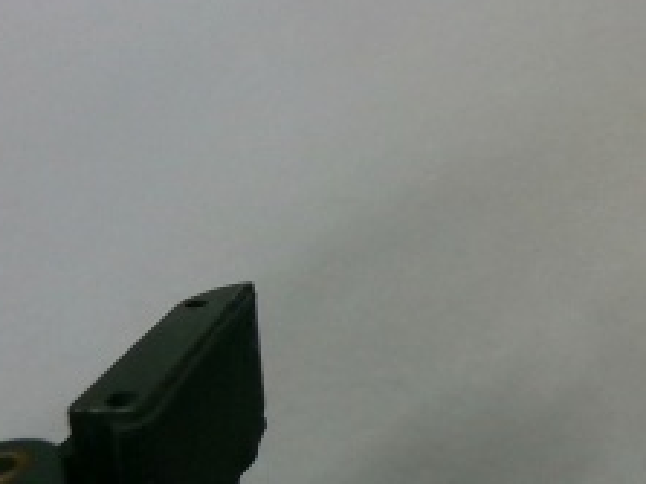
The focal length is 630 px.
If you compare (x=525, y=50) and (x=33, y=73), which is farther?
(x=33, y=73)

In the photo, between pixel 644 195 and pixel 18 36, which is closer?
pixel 644 195

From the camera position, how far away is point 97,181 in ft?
0.641

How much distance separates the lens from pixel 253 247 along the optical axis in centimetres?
17.0

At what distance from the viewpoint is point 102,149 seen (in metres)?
0.202

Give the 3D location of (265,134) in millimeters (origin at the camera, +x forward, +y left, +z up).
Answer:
(190, 16, 31)

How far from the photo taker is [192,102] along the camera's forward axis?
8.02 inches

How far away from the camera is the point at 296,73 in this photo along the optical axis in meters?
0.200

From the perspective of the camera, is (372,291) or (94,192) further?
(94,192)

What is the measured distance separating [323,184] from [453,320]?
5.5 centimetres

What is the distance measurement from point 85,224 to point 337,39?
93 millimetres

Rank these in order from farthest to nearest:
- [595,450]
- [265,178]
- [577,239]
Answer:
[265,178] → [577,239] → [595,450]

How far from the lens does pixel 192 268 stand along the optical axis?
17.1 centimetres

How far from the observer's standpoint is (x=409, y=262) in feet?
0.512

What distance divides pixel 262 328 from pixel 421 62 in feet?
0.308

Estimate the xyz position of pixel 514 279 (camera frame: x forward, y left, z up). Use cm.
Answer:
(14.6, -4.6, -0.9)

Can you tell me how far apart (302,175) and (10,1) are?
0.146 metres

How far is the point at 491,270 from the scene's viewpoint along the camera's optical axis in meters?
0.149

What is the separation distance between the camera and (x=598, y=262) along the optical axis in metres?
0.143

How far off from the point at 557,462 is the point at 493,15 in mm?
137

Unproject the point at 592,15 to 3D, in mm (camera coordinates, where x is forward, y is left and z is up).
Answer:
(185, -82, 69)

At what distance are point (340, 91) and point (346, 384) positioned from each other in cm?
9.1

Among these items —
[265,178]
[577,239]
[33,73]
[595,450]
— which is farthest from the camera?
[33,73]
